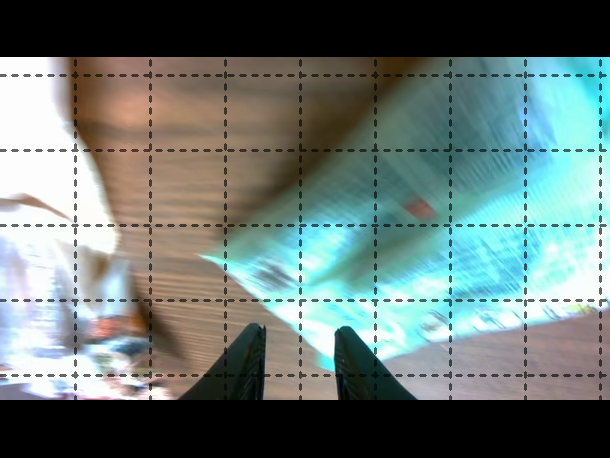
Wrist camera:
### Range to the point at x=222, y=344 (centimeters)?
17.4 cm

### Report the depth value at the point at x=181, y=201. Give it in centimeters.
12.6 cm

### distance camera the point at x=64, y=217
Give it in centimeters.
12.8 cm

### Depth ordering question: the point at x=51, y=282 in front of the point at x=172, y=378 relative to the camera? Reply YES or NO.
YES

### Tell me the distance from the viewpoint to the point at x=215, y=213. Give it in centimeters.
12.5 cm

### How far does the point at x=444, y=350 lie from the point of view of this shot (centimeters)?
13.5 cm

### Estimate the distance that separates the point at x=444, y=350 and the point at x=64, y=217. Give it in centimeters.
17.2 cm

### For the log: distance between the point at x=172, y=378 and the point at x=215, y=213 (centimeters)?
14.9 cm

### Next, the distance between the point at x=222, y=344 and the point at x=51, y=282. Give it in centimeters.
8.7 cm

